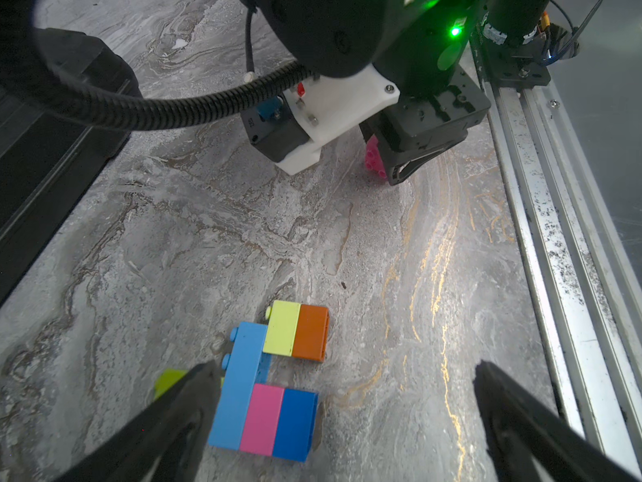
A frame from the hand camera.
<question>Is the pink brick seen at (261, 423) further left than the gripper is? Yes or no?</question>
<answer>yes</answer>
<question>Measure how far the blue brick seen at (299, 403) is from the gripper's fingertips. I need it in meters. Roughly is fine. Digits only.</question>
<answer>0.09</answer>
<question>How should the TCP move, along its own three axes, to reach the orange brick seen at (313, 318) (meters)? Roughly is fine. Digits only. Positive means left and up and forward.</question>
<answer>[0.02, -0.05, 0.07]</answer>
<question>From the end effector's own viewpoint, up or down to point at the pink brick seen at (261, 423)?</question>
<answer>down</answer>
